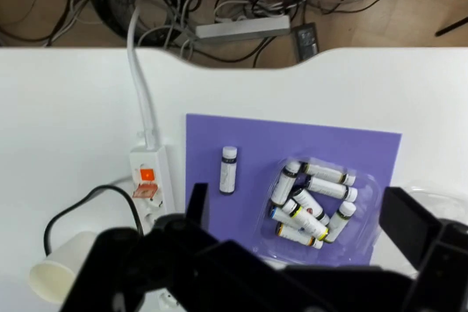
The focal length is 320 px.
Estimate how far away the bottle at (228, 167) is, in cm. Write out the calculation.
Physical size ≈ 8.1 cm
Edges: (226, 195), (230, 146)
Apparent size = sqrt((230 - 226)^2 + (195 - 146)^2) = 49 px
Distance from the camera = focal length * physical size / apparent size = 320 * 8.1 / 49 = 52.9 cm
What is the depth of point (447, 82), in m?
0.446
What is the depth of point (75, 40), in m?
1.228
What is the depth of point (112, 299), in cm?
8.1
